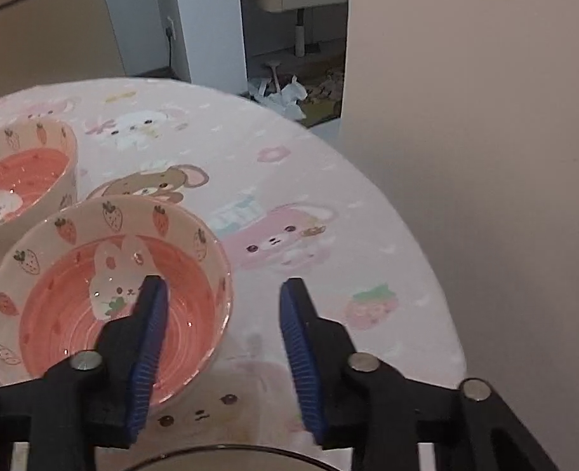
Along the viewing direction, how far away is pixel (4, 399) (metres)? roughly 0.062 metres
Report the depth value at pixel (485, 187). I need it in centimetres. roughly 32.9 centimetres
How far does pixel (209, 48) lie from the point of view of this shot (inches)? roughly 53.4 inches
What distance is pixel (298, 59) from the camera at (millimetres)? roughly 1906 millimetres
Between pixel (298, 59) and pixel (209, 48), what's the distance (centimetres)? roughly 68.5 centimetres
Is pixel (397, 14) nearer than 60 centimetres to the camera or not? yep
